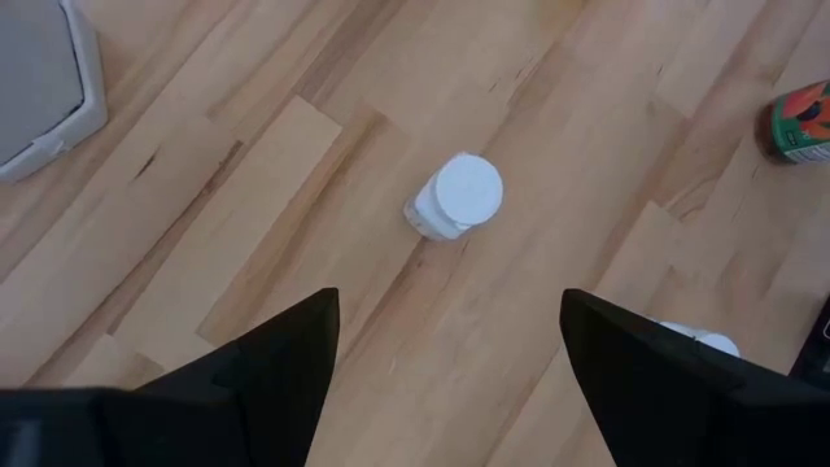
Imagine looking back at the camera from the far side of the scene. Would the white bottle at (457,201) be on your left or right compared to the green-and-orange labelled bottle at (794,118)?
right
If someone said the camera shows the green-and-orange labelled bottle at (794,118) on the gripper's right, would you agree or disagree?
agree
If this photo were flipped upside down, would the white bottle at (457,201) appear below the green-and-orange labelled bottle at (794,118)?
no
